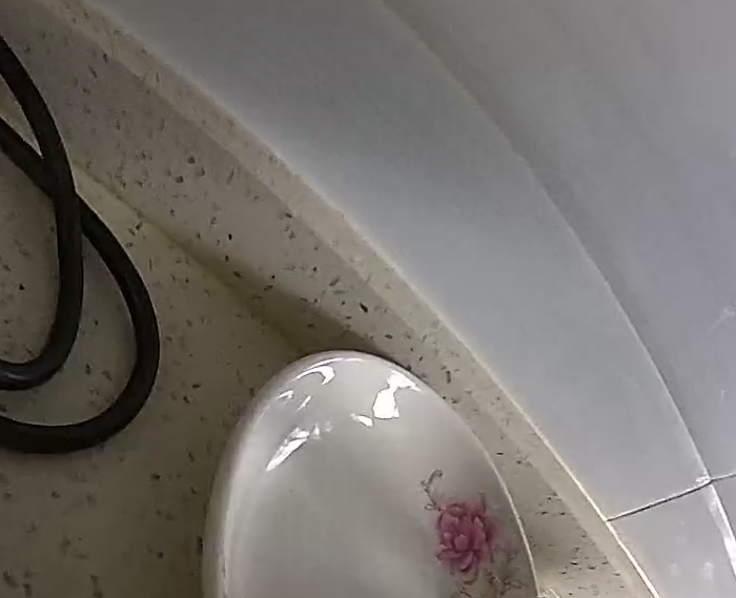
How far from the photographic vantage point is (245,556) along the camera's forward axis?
0.165 metres

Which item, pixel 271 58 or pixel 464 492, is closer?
pixel 271 58

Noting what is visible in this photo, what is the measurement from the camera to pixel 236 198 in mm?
197

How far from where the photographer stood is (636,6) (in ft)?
0.500

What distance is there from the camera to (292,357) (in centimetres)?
22.5

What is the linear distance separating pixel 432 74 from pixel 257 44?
48 mm

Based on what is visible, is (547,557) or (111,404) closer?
(111,404)

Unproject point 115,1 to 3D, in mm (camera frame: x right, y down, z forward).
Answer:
(-66, -90, 163)

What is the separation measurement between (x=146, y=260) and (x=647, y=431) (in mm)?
199

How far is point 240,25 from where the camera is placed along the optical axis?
0.168 meters

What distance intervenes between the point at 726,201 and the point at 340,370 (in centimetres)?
13.7

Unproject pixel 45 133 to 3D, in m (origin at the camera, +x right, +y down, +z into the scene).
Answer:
(-0.088, -0.052, 0.167)

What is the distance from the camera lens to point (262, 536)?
0.568 feet

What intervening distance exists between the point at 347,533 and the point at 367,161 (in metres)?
0.118

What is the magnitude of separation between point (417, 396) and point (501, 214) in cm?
7.0

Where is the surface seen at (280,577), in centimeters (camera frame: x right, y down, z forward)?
(-2.4, 8.0, 17.3)

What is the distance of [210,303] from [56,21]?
0.339 feet

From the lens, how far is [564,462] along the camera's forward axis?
263mm

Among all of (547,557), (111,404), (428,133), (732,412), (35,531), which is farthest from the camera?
(547,557)

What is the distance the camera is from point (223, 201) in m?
0.197

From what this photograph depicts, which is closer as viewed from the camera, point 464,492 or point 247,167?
point 247,167

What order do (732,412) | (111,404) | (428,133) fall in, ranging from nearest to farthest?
(111,404), (428,133), (732,412)

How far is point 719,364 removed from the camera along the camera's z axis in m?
0.219
